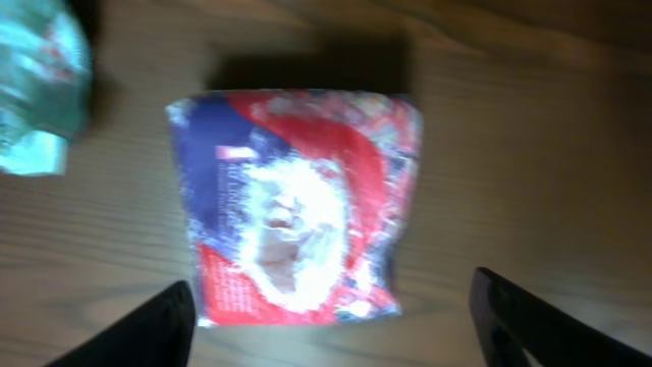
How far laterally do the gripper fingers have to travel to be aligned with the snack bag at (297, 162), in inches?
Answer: 0.5 inches to the left
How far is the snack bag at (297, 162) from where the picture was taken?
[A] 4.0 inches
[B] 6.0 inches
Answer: B
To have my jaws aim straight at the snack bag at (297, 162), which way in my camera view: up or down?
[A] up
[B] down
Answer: A
